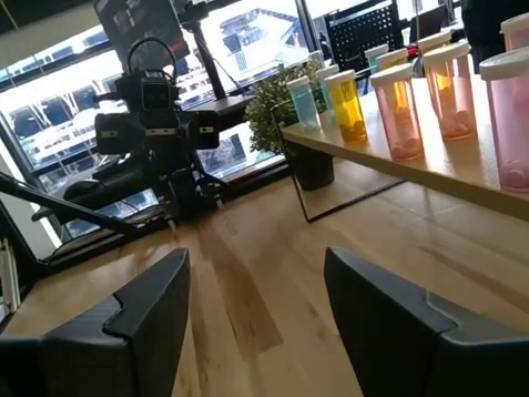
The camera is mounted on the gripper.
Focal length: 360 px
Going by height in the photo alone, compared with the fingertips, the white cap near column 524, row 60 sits higher.
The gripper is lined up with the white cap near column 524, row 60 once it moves 12.0 centimeters right and 5.8 centimeters up.
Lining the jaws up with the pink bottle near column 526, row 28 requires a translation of 18.7 centimeters right and 7.9 centimeters up.
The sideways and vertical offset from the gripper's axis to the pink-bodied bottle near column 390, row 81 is 9.7 centimeters right and 4.5 centimeters up.
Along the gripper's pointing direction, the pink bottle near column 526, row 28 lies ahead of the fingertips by 16.8 centimeters.
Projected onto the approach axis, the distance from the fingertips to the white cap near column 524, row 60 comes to 7.4 centimeters.
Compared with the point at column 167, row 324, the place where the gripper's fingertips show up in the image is higher.
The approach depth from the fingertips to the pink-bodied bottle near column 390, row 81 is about 15.7 centimeters.
